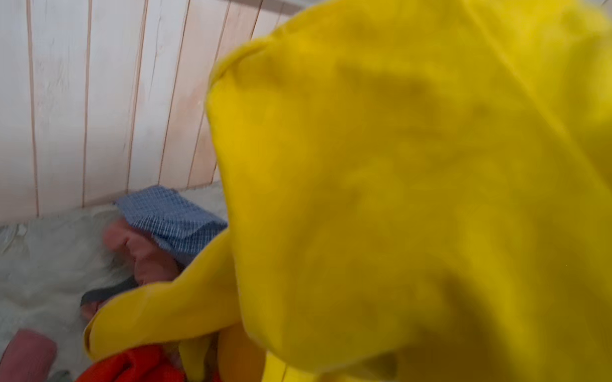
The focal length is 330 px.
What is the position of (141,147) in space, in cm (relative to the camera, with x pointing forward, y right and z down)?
(54.4, -29.1, -7.1)

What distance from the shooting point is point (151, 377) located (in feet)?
0.943

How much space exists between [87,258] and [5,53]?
10.46 inches

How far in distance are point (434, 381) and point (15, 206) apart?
1.900ft

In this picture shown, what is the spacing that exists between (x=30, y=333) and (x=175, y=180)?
0.372m

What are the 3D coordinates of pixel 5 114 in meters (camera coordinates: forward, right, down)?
(0.362, -0.384, -0.093)

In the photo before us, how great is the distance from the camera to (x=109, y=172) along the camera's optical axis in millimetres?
521

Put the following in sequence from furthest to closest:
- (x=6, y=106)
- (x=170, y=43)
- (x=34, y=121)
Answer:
1. (x=170, y=43)
2. (x=34, y=121)
3. (x=6, y=106)

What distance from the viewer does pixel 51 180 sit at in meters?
0.450

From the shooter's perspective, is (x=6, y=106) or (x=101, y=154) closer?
(x=6, y=106)

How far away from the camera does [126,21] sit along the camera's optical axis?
420mm

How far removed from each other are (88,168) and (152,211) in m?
0.140

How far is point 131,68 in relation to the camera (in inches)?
18.02

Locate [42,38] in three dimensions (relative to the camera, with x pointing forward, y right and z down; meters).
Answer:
(0.354, -0.321, -0.175)

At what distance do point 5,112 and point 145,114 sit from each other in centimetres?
19.4

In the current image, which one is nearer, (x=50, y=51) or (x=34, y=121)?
(x=50, y=51)

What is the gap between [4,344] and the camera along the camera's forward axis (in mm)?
311

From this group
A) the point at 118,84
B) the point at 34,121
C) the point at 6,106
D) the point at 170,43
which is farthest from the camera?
the point at 170,43

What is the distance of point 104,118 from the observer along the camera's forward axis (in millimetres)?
466

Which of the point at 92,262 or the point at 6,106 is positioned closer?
the point at 6,106

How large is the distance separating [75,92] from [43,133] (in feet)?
0.236

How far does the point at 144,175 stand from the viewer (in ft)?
1.900

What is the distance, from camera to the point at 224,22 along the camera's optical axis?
537 millimetres
